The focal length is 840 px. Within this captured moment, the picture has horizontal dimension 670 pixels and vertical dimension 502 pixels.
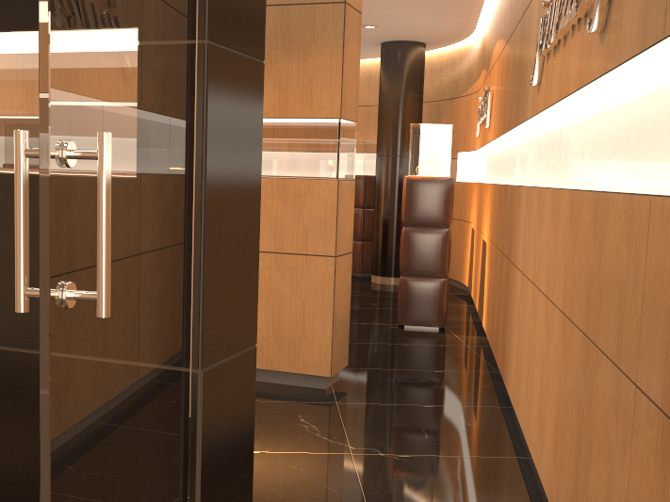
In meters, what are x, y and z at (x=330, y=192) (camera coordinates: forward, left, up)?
(5.61, 0.03, 0.39)

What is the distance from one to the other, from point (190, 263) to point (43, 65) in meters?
0.93

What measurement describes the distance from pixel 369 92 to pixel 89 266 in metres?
12.1

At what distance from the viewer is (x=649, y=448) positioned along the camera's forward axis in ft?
7.00

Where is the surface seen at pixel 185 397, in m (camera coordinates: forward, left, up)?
(2.20, 0.40, -0.39)

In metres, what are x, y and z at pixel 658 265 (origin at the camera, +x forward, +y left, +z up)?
(2.15, -0.81, -0.04)

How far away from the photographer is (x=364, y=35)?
11.0 m

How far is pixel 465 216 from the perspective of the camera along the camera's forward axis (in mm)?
11194

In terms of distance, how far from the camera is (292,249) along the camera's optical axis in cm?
572

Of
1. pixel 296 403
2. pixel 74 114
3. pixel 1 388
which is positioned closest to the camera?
pixel 74 114

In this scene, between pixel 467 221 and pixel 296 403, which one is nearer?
pixel 296 403

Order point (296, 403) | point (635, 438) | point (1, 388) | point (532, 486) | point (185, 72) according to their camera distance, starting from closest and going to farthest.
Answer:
point (185, 72)
point (635, 438)
point (1, 388)
point (532, 486)
point (296, 403)

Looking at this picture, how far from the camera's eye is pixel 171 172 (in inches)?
78.8

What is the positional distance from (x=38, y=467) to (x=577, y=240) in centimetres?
213

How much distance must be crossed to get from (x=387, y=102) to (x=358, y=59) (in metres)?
5.71

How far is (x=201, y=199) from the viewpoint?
2.21m

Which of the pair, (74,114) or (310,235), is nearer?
(74,114)

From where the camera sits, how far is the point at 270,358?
583 cm

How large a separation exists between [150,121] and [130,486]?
80 centimetres

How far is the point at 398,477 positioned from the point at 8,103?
8.74 ft

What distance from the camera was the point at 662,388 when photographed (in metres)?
2.05

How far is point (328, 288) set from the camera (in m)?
5.66

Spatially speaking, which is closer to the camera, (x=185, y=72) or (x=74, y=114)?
(x=74, y=114)
